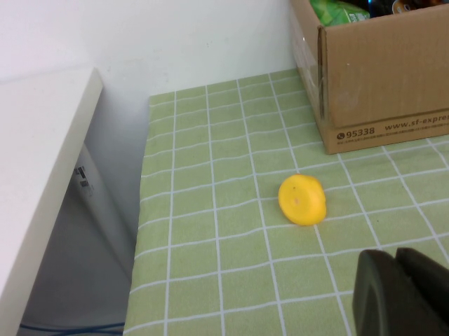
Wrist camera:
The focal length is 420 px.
Input: How wide is the yellow duck, for grasping purposes?
A: 24 mm B: 12 mm C: 98 mm D: 48 mm
Output: D
Input: For the log: distance between the white desk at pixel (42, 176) and the yellow duck at pixel (302, 199)?
A: 75 mm B: 182 mm C: 116 mm D: 284 mm
Output: D
Input: Please tell me whether the yellow duck or the white desk is farther from the camera.
A: the yellow duck B: the white desk
Output: B
